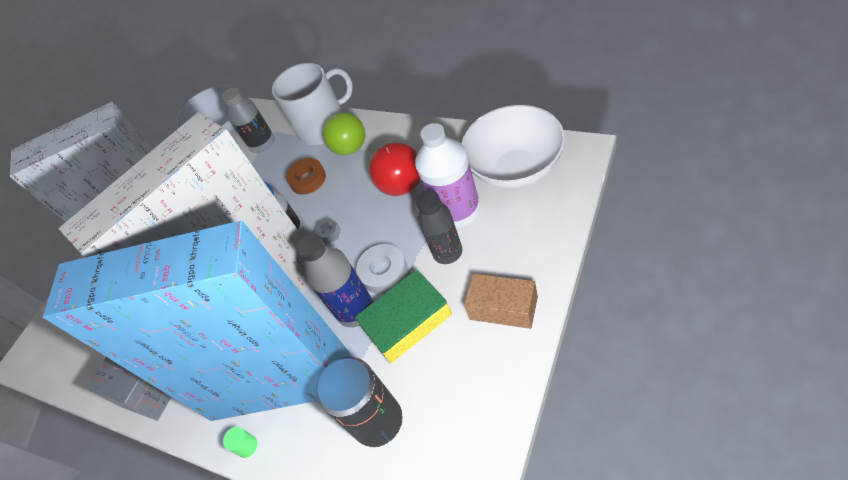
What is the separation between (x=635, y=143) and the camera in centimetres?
193.0

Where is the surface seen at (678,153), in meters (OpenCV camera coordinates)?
(0.782, -0.266, 1.869)

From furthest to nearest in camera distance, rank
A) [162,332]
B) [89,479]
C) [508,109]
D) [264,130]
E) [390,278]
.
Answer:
1. [89,479]
2. [264,130]
3. [508,109]
4. [390,278]
5. [162,332]

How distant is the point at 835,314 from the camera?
1.491m

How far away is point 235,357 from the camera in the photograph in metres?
0.655

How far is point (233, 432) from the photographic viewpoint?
0.742 meters

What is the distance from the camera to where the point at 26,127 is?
282.6 centimetres

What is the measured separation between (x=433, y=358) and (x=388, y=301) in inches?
3.65

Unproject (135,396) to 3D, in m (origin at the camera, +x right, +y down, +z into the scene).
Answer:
(-0.366, 0.199, 0.772)

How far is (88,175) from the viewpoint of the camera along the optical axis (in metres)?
0.911

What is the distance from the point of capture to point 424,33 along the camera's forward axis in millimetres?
2508

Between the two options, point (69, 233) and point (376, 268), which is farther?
point (376, 268)

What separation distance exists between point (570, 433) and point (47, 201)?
1.205 meters

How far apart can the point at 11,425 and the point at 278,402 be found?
1.596m

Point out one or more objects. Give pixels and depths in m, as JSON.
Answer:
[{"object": "box", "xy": [501, 300], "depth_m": 0.746}]

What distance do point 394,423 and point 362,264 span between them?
9.35 inches

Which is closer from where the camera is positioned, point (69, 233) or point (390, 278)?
point (69, 233)

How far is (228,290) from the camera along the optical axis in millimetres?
549
